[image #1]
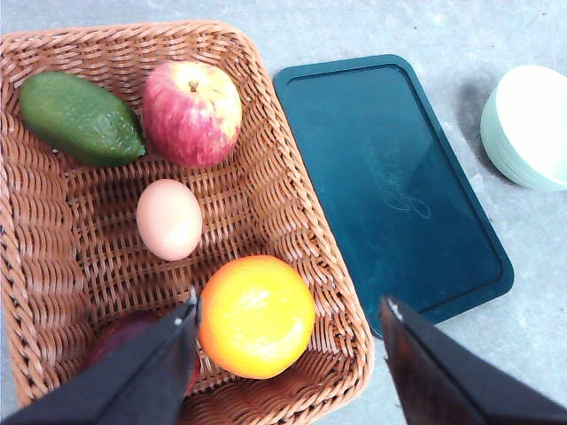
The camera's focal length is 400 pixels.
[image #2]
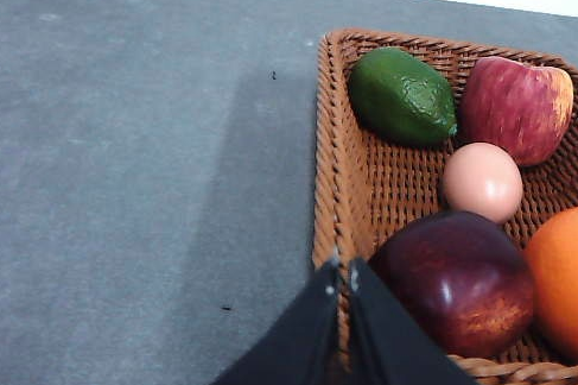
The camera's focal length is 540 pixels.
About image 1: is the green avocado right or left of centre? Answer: Left.
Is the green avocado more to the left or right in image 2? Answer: Right.
